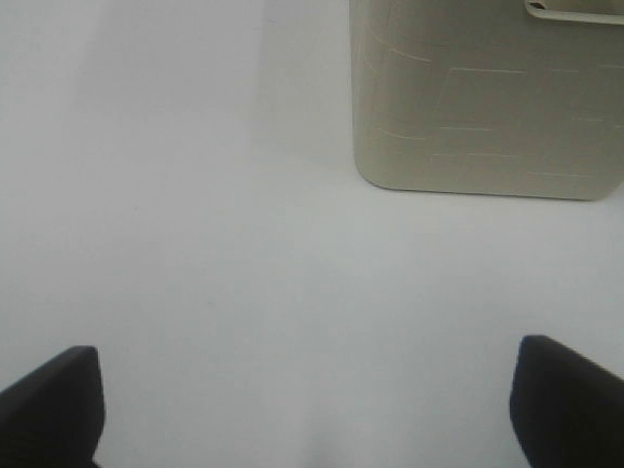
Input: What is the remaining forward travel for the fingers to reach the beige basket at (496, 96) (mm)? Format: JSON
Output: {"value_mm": 229}
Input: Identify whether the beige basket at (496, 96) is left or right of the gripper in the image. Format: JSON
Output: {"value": "right"}
